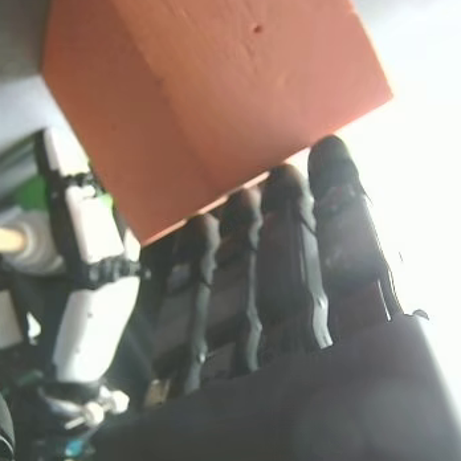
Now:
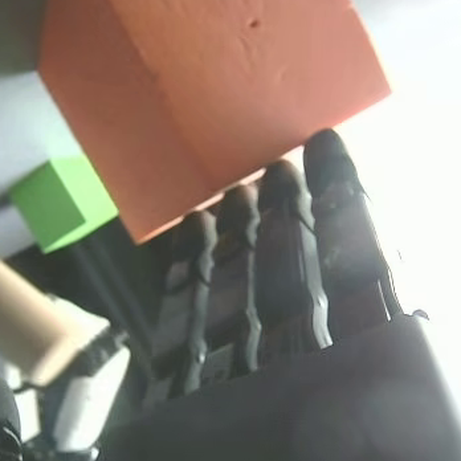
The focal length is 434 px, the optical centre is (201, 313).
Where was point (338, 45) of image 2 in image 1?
[341, 50]
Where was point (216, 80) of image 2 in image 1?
[220, 85]
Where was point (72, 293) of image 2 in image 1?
hidden
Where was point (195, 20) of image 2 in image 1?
[199, 26]
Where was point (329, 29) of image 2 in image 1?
[332, 35]
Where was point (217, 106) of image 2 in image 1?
[221, 111]
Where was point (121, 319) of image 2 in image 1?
hidden
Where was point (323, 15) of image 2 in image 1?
[326, 20]
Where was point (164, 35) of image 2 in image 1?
[169, 40]
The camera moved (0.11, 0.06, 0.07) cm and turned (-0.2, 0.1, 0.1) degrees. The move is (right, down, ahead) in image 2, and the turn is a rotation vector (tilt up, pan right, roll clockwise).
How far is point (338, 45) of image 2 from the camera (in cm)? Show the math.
Match in image 1: (341, 50)
Lens distortion: small
Without the rotation = (341, 50) rotated by (0.2, -0.1, -0.1) degrees = (340, 48)
Parallax in y = 48 − 45 = 3 px, too small to triangulate
Estimated depth ≈ 17.5 cm
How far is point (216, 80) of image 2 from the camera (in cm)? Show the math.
Match in image 1: (220, 85)
Lens distortion: small
Without the rotation = (220, 85) rotated by (0.2, -0.1, -0.1) degrees = (219, 83)
Parallax in x = 219 − 216 = 3 px, too small to triangulate
Estimated depth ≈ 15.6 cm
